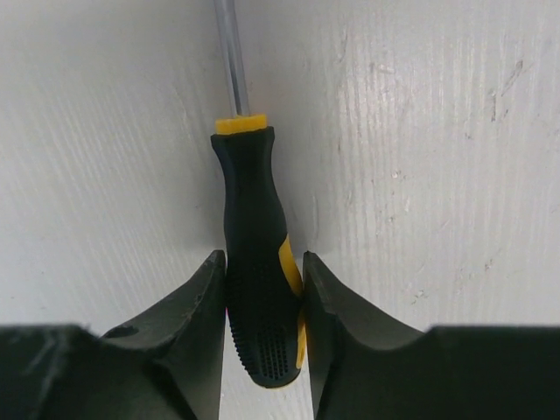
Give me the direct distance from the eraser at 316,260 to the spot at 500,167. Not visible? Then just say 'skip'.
skip
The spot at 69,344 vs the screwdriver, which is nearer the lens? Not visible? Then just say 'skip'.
The spot at 69,344
